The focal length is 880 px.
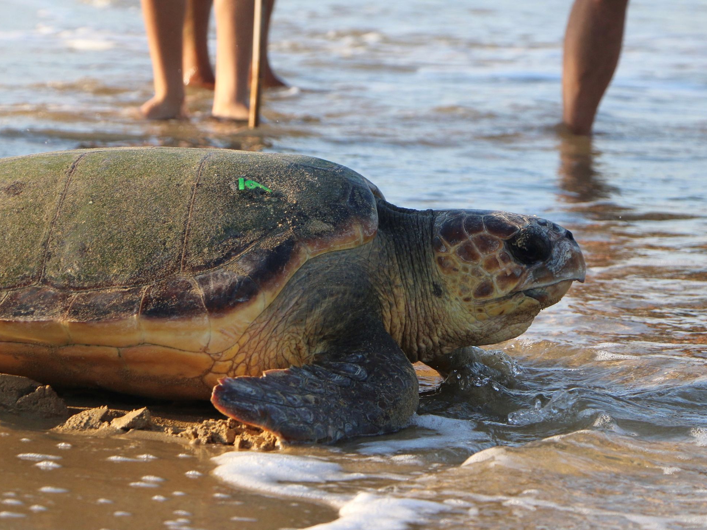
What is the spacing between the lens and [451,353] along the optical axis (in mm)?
2540

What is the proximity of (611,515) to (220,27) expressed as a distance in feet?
14.0

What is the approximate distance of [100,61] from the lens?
27.8 ft

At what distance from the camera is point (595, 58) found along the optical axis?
558 centimetres

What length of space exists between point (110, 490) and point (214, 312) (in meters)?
0.53

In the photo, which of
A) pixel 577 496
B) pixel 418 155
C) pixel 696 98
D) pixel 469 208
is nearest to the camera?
pixel 577 496

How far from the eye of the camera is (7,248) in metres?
2.17

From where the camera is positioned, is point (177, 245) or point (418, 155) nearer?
point (177, 245)

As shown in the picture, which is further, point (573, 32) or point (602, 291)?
point (573, 32)

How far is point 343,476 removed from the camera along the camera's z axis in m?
1.80

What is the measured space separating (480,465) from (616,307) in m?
1.46

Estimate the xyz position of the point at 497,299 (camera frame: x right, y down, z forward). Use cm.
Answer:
(39, 9, 240)

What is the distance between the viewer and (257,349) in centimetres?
218

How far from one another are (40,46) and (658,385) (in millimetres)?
8950

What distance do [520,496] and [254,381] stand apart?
0.63 metres

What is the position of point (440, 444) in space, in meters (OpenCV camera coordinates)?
(0.20, 0.41, 2.03)

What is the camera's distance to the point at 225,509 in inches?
62.9

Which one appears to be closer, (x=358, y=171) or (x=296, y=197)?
(x=296, y=197)

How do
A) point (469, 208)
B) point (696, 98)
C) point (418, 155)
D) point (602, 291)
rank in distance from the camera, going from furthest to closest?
point (696, 98)
point (418, 155)
point (469, 208)
point (602, 291)

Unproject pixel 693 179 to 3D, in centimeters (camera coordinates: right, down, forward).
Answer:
(195, -49, 518)

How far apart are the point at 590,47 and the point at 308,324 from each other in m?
3.97

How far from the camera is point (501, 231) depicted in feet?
7.88

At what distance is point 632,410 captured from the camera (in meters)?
2.29
